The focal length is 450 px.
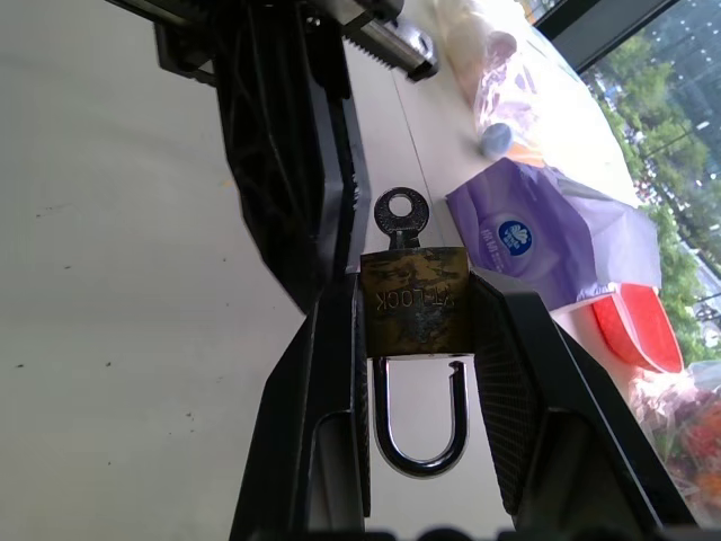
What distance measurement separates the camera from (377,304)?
3.79 inches

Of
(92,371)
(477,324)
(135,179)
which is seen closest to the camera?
(477,324)

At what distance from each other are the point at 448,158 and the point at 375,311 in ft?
0.997

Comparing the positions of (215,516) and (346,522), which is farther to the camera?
(215,516)

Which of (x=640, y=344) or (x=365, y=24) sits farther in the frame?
(x=640, y=344)

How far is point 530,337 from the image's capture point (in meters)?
0.067

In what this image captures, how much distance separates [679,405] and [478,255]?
211 millimetres

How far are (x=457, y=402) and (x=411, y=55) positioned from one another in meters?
0.093

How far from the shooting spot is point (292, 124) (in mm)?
99

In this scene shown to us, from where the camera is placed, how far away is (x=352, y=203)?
4.08 inches

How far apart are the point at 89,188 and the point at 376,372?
15.7cm

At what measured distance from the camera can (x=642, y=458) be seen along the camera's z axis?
5.7 cm

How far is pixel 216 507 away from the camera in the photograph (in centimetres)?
16.3

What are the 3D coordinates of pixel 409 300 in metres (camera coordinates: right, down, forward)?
(0.012, 0.006, 0.096)

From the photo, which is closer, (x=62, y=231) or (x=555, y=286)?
(x=62, y=231)

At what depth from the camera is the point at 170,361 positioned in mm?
177

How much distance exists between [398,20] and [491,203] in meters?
0.211

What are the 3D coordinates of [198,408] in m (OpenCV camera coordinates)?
(-0.062, 0.055, 0.175)

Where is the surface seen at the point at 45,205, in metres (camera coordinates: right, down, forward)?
(-0.121, -0.025, 0.172)

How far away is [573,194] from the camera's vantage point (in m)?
0.279

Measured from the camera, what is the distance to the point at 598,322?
397 mm

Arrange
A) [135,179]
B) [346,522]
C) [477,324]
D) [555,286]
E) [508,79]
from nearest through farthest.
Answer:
[346,522]
[477,324]
[135,179]
[555,286]
[508,79]

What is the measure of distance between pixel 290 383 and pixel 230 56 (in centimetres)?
8.0
